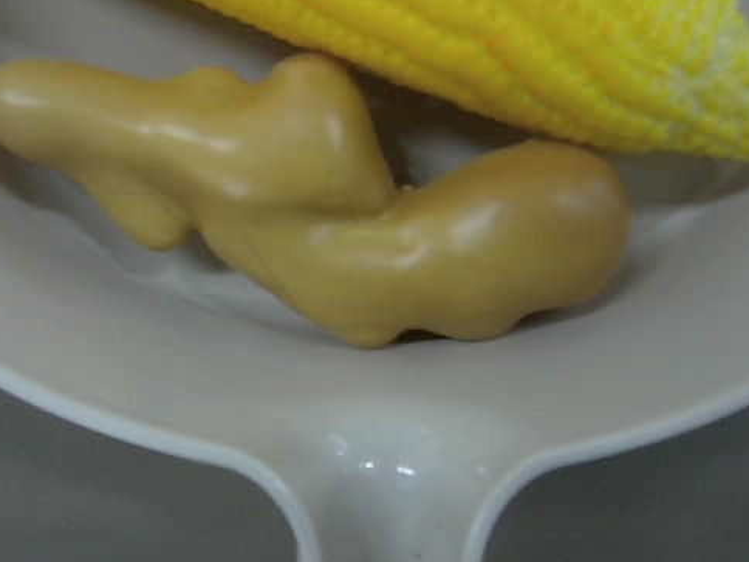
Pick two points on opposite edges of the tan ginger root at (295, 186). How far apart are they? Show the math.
True size ~ 4.5 cm
Opposite edges: (262, 283), (338, 66)
Size in pixels = sqrt((338 - 262)**2 + (283 - 66)**2) = 230 px
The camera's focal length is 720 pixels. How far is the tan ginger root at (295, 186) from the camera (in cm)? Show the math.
Depth = focal length * true size / size in pixels = 720 * 4.5 / 230 = 14.1 cm
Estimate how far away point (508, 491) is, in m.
0.121
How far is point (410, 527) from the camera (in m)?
0.127
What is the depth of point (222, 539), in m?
0.189
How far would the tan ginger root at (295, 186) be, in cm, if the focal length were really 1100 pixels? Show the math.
Depth = focal length * true size / size in pixels = 1100 * 4.5 / 230 = 21.5 cm
